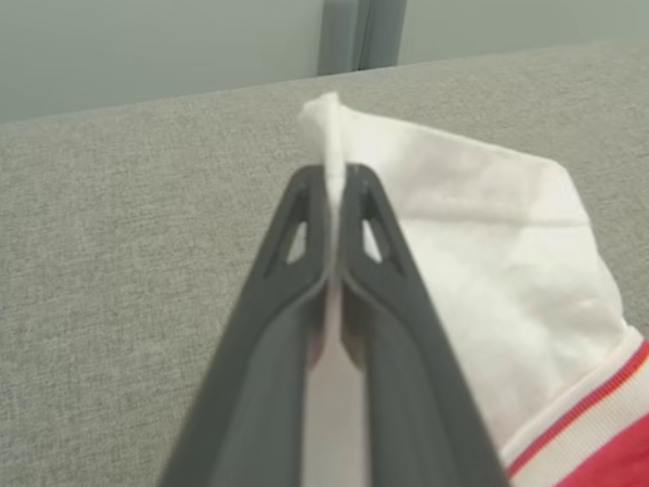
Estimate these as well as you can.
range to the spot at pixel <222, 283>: 0.223m.
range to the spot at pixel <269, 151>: 0.266m.
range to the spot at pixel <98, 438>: 0.187m.
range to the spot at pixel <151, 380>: 0.199m.
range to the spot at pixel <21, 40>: 0.516m.
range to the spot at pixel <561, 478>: 0.177m.
